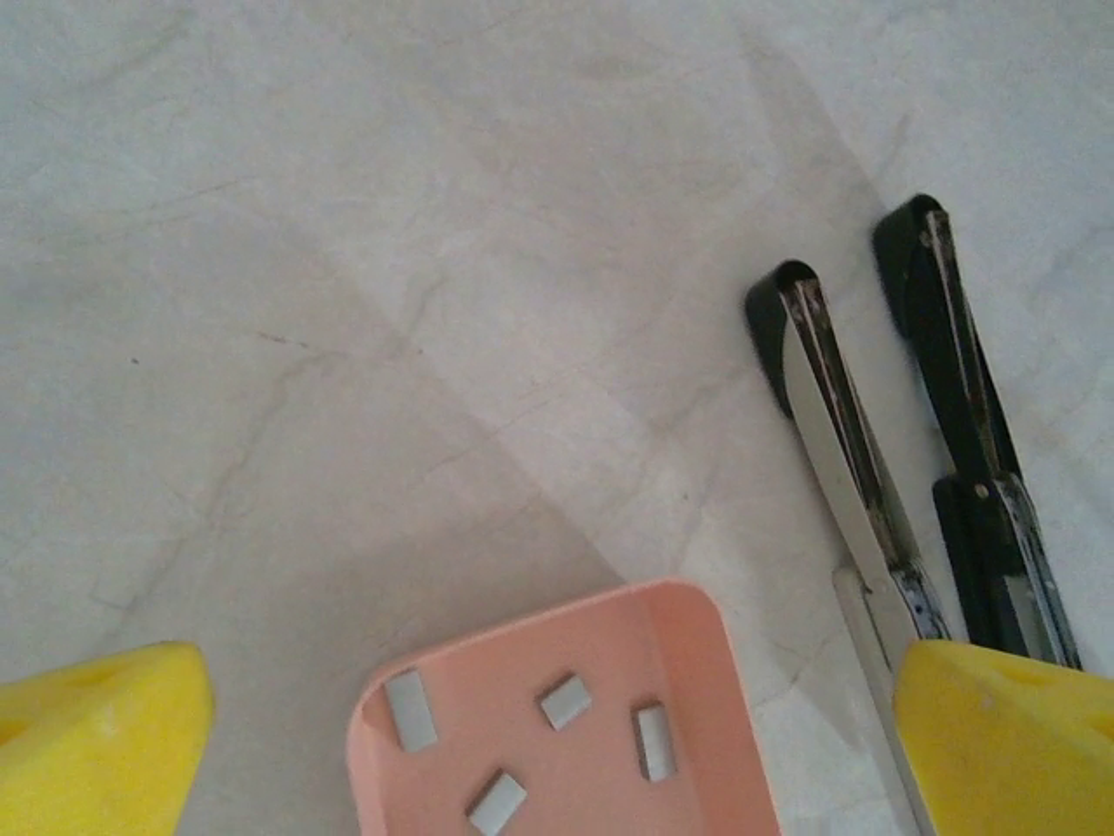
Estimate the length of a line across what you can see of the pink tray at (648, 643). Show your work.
Real size ≈ 13.5 cm
Edges: (357, 707), (745, 707)
Size in pixels = 745 - 357 = 388 px
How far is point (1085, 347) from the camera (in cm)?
39.1
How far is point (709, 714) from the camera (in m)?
0.254
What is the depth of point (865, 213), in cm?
34.8
